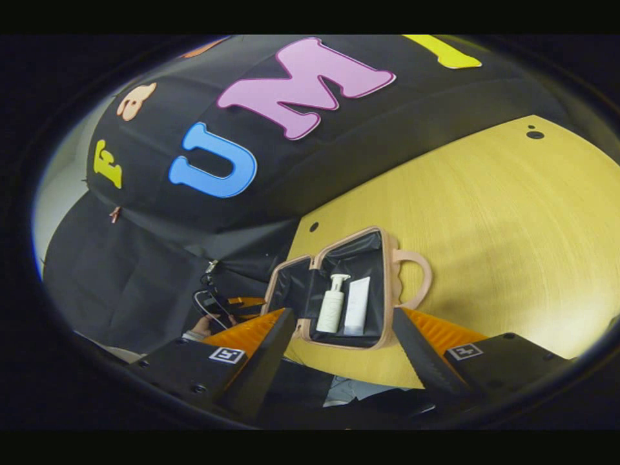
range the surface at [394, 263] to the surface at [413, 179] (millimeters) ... 314
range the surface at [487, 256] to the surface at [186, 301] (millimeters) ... 1136
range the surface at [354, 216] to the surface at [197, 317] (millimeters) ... 954
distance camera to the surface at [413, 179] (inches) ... 19.6
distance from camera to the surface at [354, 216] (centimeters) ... 63.6
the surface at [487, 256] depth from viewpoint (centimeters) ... 23.4
